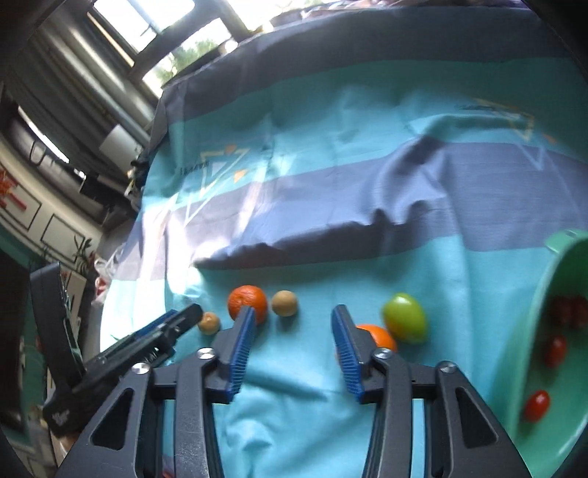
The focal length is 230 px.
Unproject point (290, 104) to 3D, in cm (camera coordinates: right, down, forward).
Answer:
(-0.6, -28.4, 37.0)

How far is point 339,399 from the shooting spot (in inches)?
6.07

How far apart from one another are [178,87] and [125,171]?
0.715 m

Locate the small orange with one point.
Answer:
[379, 336]

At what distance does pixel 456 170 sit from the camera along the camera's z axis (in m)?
0.203

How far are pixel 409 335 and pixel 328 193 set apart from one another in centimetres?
18.9

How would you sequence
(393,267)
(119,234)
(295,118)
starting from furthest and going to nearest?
1. (119,234)
2. (295,118)
3. (393,267)

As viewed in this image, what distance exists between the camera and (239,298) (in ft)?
0.692

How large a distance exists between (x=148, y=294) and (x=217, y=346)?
33.1 cm

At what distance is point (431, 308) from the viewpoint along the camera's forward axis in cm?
14.8

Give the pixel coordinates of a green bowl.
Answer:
(529, 331)

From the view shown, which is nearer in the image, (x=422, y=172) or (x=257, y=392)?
(x=257, y=392)

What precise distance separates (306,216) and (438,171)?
6.38 inches

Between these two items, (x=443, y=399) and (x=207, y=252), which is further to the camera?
(x=207, y=252)

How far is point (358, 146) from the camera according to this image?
0.954 ft

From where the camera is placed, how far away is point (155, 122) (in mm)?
469

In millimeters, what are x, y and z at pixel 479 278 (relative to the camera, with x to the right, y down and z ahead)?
(164, 23, 148)

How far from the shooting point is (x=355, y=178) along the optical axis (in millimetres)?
264

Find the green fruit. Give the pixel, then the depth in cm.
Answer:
(404, 318), 14.6 cm

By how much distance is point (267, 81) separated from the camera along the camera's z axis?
36.8 centimetres
